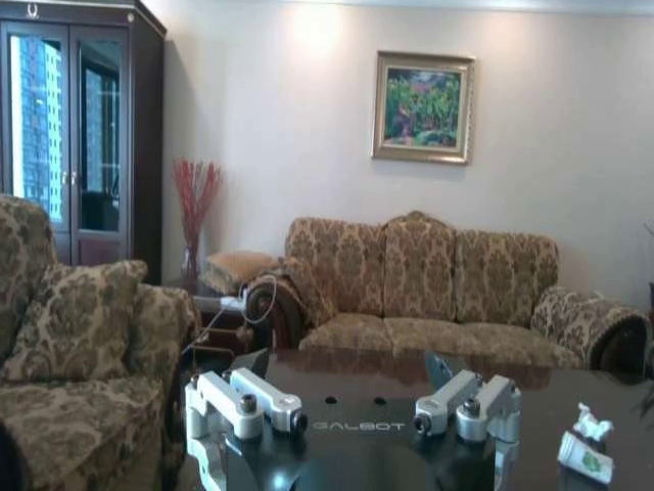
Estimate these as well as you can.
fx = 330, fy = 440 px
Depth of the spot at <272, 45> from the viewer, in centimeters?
278.9 centimeters
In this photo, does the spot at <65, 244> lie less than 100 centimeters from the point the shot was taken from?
no
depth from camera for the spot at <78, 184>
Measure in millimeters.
2475 millimeters
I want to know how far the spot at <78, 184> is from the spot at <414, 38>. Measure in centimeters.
276.4 centimeters
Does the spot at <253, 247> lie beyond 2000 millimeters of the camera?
yes
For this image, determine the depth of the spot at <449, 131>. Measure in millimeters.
2748 millimeters
